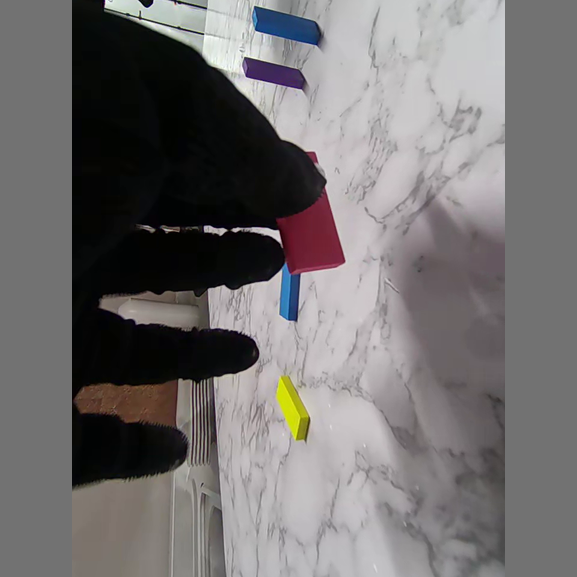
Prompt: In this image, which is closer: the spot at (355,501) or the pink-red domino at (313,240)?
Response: the pink-red domino at (313,240)

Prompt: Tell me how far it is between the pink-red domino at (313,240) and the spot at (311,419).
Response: about 5.8 inches

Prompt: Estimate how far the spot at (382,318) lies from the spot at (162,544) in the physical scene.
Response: about 21.7 inches

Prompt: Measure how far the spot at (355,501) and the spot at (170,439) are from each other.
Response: about 4.0 inches

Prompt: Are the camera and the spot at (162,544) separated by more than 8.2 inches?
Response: yes

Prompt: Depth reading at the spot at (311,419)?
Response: about 8.8 inches

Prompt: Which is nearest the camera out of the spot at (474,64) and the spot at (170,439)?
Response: the spot at (474,64)

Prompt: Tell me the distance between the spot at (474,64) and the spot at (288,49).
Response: about 8.1 inches

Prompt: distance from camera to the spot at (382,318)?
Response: about 6.0 inches

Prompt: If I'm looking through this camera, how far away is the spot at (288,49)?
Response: about 10.2 inches

